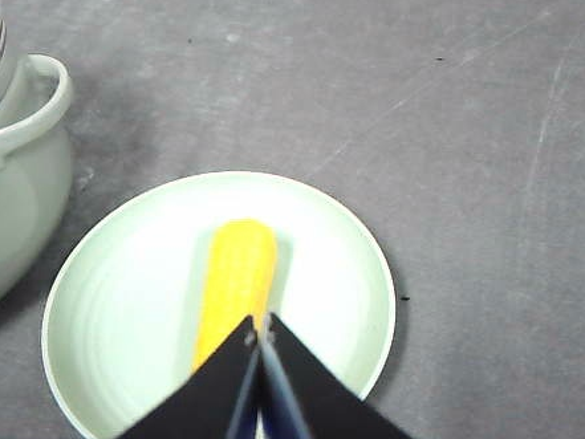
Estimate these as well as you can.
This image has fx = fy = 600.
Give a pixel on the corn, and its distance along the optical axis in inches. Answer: column 235, row 276, 13.2 inches
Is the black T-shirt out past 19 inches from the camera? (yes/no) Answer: I can't answer that: there isn't a black T-shirt in the photo.
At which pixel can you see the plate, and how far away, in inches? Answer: column 120, row 311, 14.3 inches
